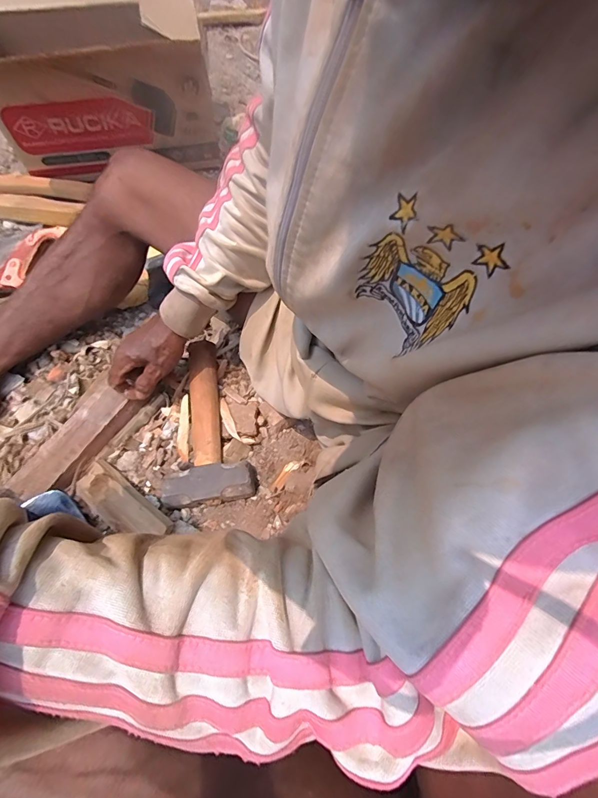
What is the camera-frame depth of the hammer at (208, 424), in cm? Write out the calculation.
Edges: (199, 341), (223, 502)
Real size parallel to the image plane ≈ 22.5 cm
Size in the image = √((223 - 199)² + (502 - 341)²) = 163 px
Focal length ≈ 380 px
Depth = focal length × real size / size in the image = 380 × 22.5 / 163 = 52.5 cm
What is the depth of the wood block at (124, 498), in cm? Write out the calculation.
Edges: (90, 466), (164, 535)
Real size parallel to the image plane ≈ 12.4 cm
Size in the image = √((164 - 90)² + (535 - 466)²) = 101 px
Depth = focal length × real size / size in the image = 380 × 12.4 / 101 = 46.7 cm
